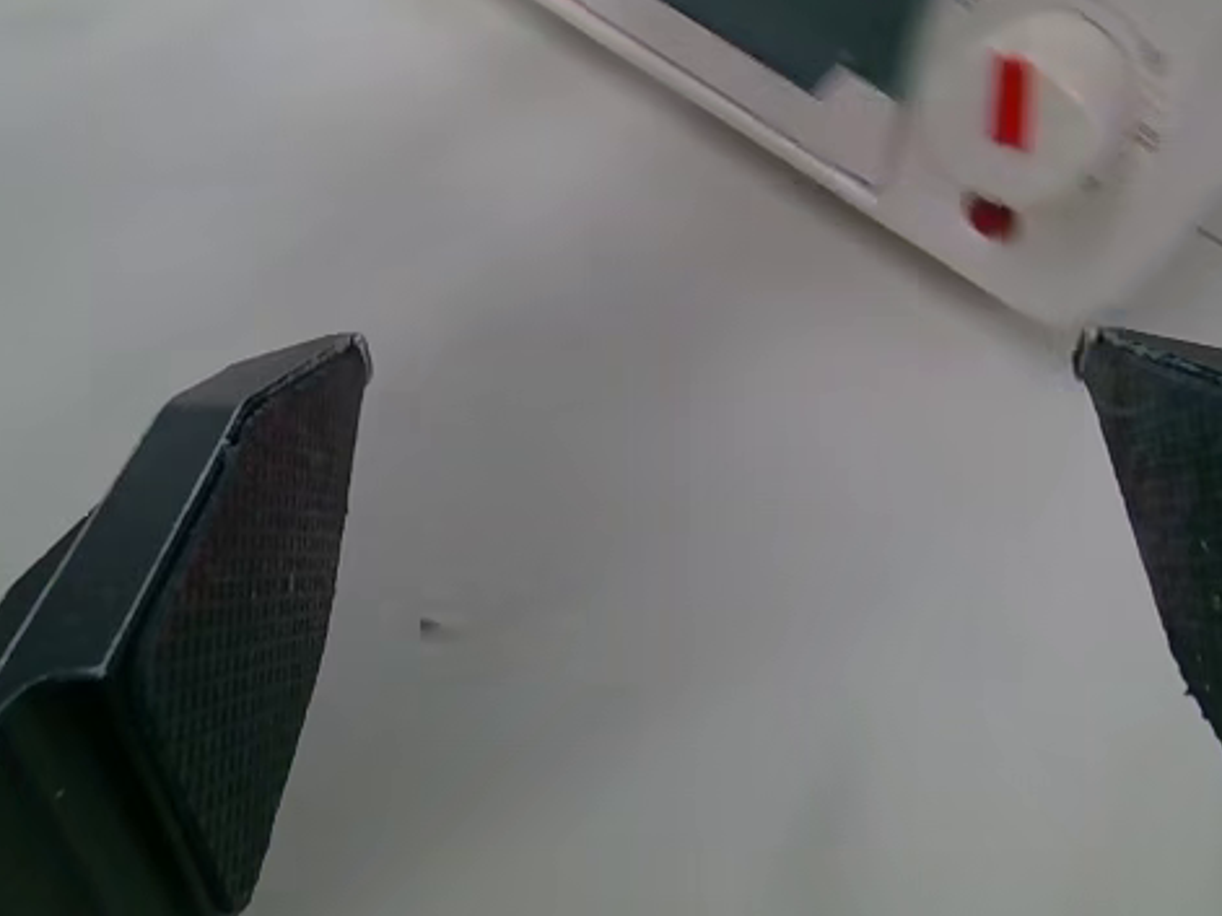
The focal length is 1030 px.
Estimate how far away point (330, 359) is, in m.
0.09
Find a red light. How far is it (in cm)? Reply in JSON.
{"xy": [989, 219], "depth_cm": 23.3}
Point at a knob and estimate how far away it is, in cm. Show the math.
Position in the image: (1007, 105)
Opposite edges: (940, 165), (1124, 57)
Apparent size = √((1124 − 940)² + (165 − 57)²) = 213 px
Physical size ≈ 4.1 cm
Distance = focal length × physical size / apparent size = 1030 × 4.1 / 213 = 19.8 cm
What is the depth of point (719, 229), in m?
0.29
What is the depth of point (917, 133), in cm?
23.5
